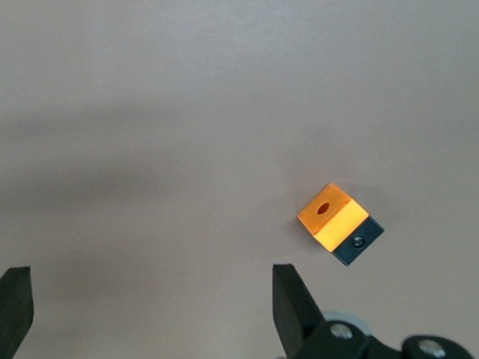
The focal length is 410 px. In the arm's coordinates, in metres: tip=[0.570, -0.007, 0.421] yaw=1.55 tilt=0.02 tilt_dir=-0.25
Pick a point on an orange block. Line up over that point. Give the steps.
Orange block: at (331, 219)
Going straight down, the gripper lands at: (170, 123)
Error right in the image: about 0.210 m
Error up in the image: about -0.123 m
Image right, in the arm's axes = (cos(yaw), sin(yaw)) = (cos(1.55), sin(1.55)) = (0.021, 1.000)
Image up, in the arm's axes = (-sin(yaw), cos(yaw)) = (-1.000, 0.021)
Move = error right * image right + error up * image up = 0.210 * (0.021, 1.000) + (-0.123) * (-1.000, 0.021) = (0.127, 0.207) m
New position = tip + move = (0.570, -0.007) + (0.127, 0.207) = (0.697, 0.200) m
Length of the move = sqrt(0.127^2 + 0.207^2) = 0.243 m
Already lined up (within 0.02 m)? 0.243 >= 0.02, so no
